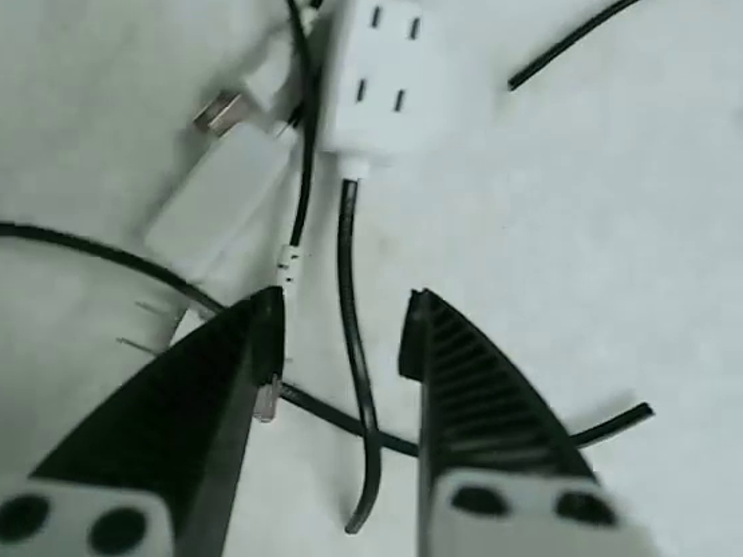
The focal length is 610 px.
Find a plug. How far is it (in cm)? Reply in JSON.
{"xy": [384, 111], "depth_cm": 17.5}
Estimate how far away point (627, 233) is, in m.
0.195
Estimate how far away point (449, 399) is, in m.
0.098
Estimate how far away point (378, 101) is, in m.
0.174
